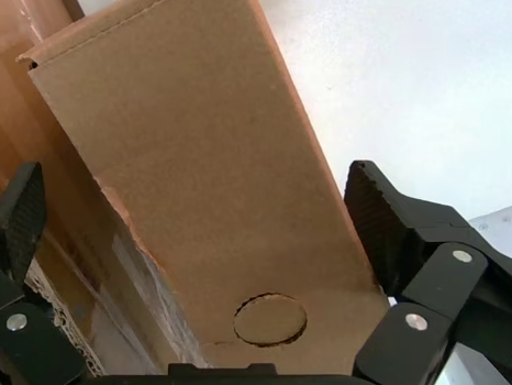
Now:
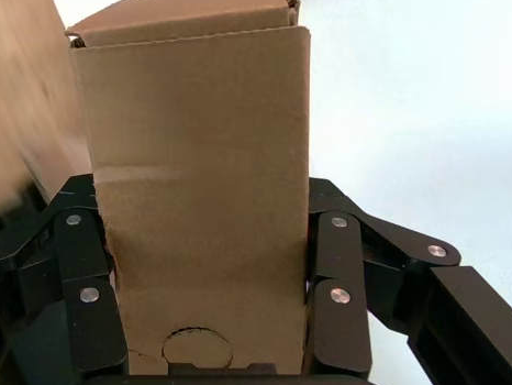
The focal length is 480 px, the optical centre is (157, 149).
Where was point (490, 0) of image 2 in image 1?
out of view
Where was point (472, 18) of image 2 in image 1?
out of view
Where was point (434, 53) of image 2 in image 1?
out of view
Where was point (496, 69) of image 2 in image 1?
out of view
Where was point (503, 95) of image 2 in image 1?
out of view
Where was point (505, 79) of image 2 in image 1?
out of view
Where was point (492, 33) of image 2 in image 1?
out of view
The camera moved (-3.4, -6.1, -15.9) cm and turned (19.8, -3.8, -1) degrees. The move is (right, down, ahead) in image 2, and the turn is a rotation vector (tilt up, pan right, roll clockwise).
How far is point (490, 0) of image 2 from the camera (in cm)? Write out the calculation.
In image 1: out of view, so can't triangulate
Depth by eye ≈ 49.3 cm
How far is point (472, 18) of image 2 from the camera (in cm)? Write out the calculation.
In image 1: out of view, so can't triangulate
Depth by eye ≈ 49.6 cm
